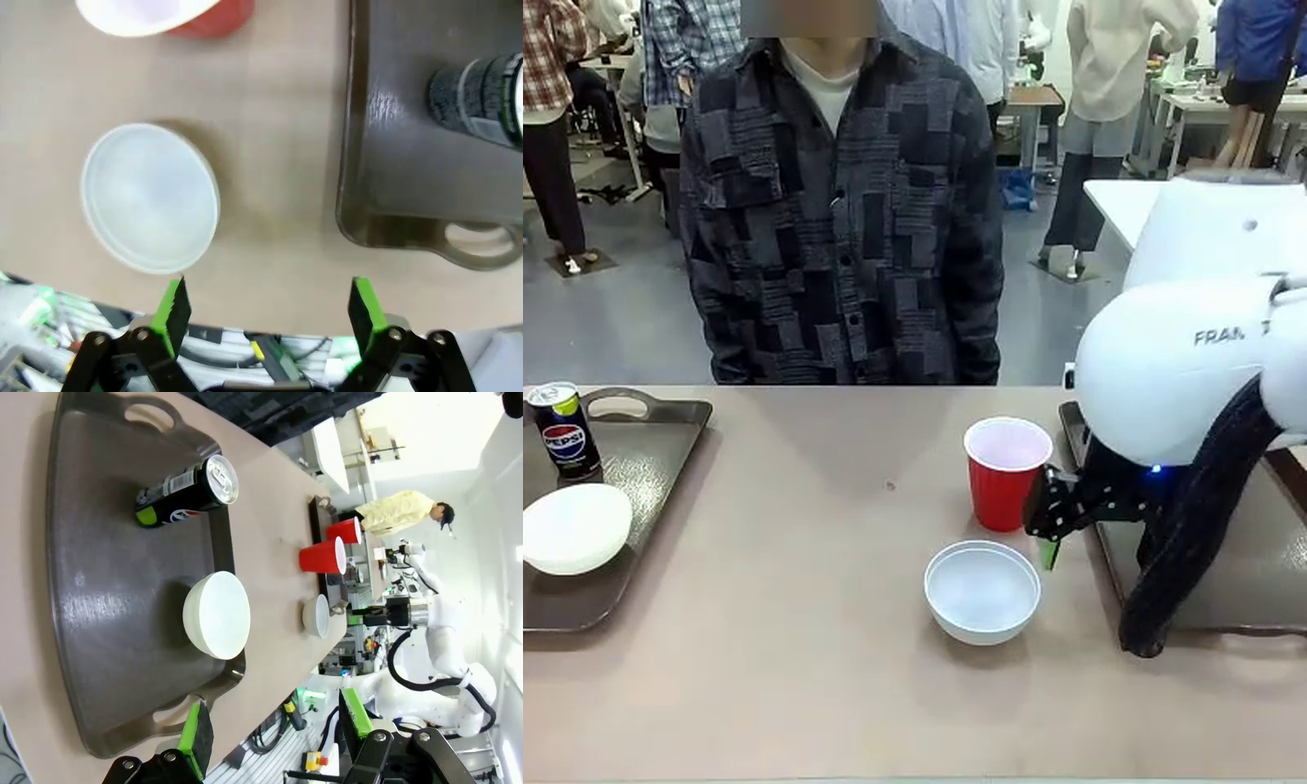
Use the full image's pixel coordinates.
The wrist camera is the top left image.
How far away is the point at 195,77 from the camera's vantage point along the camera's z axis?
213 mm

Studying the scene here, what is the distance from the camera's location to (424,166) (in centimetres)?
21.1

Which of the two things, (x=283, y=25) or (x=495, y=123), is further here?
(x=283, y=25)

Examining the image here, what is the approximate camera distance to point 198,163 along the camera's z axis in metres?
0.19

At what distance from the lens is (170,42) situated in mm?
204

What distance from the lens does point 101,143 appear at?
188 mm

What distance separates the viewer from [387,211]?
228mm

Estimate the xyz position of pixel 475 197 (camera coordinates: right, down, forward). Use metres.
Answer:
(0.182, -0.004, 0.214)

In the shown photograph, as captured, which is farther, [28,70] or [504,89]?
[28,70]

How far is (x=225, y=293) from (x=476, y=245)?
0.805 ft

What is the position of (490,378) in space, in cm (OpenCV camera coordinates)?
(146.3, 114.9, 127.6)

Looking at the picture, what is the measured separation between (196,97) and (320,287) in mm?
196

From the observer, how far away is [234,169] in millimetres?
234

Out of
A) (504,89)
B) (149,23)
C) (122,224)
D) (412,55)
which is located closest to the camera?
(504,89)

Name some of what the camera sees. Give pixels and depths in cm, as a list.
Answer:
- free white bowl (149, 196): 24.9 cm
- dark can (477, 92): 11.4 cm

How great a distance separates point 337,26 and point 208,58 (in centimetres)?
10.1

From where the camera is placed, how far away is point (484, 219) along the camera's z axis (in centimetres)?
21.9

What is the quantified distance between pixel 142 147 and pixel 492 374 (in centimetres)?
221.2
